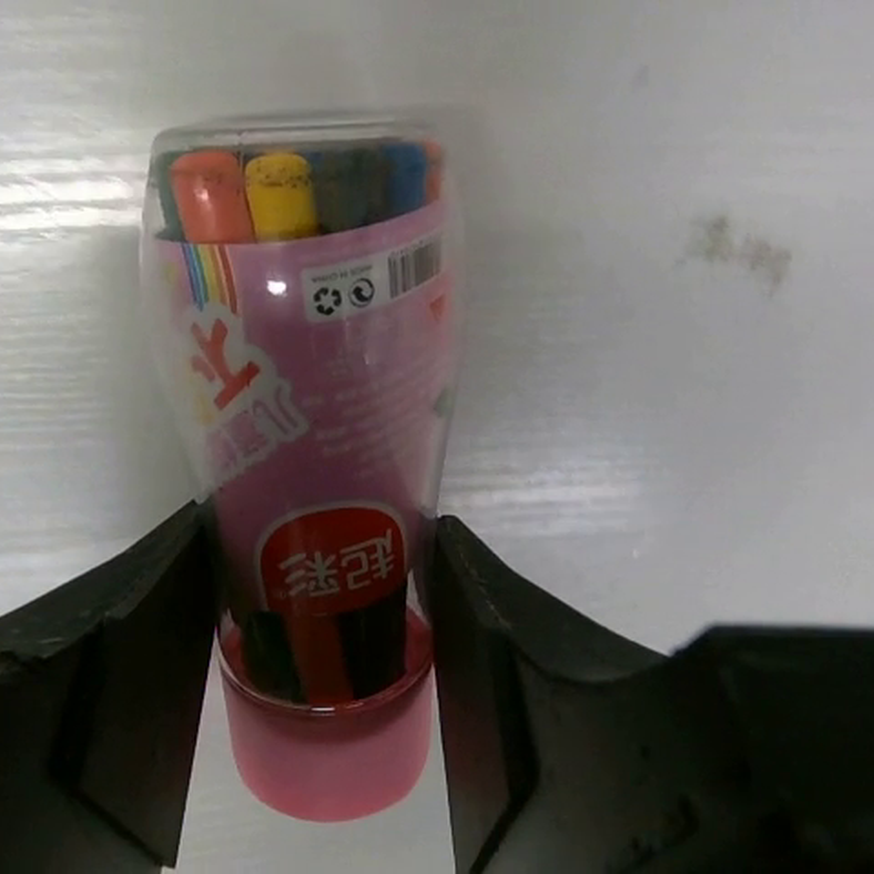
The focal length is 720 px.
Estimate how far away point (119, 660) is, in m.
0.085
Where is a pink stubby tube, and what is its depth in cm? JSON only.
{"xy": [312, 419], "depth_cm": 10.2}
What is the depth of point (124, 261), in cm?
13.0
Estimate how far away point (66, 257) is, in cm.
12.8
